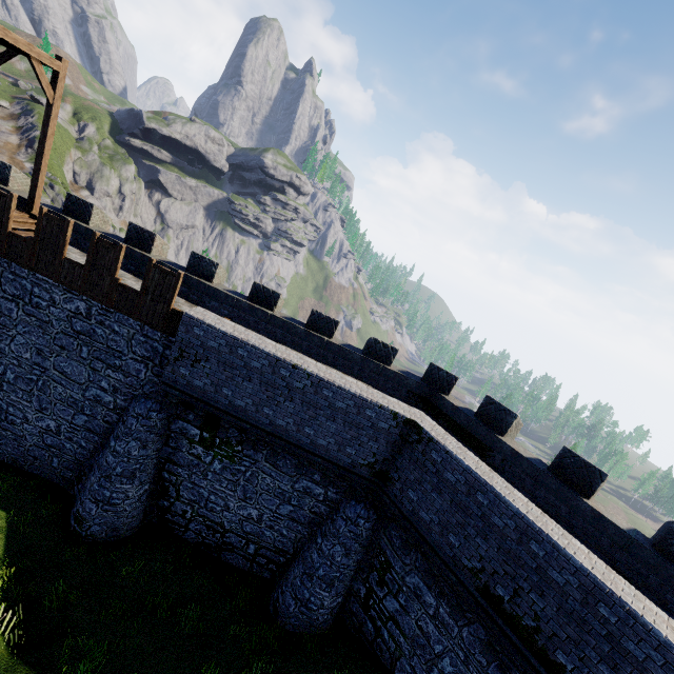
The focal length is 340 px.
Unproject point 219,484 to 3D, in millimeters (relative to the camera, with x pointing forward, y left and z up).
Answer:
(12641, 4404, -5550)

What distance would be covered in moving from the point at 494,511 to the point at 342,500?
5.29 metres

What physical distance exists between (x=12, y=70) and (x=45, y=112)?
108319mm

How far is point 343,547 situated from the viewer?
11352mm

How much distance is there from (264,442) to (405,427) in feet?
16.5

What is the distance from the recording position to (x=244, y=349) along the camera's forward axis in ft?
35.4

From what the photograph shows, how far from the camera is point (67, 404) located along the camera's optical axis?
12.6 metres

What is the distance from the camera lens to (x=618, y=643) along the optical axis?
6691mm

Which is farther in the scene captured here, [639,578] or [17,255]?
[17,255]

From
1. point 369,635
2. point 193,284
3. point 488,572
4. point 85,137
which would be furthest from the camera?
point 85,137

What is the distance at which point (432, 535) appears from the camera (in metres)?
9.73

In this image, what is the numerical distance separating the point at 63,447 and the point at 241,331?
880 cm

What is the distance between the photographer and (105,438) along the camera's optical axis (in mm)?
12680

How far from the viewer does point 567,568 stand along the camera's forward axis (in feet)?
24.4

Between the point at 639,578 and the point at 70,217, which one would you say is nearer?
the point at 639,578

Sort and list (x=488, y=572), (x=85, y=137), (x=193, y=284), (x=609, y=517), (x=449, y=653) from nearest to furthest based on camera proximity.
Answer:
(x=488, y=572), (x=449, y=653), (x=609, y=517), (x=193, y=284), (x=85, y=137)

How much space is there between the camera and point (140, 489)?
39.6 ft

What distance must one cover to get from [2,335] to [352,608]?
15920mm

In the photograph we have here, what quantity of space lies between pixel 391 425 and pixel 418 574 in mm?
4542

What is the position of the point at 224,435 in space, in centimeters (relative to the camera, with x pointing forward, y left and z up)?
(1191, 396, -348)

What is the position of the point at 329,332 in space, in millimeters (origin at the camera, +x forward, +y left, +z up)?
(14844, 348, 209)

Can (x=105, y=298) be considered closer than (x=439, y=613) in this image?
No

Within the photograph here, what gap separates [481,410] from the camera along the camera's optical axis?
13445 mm
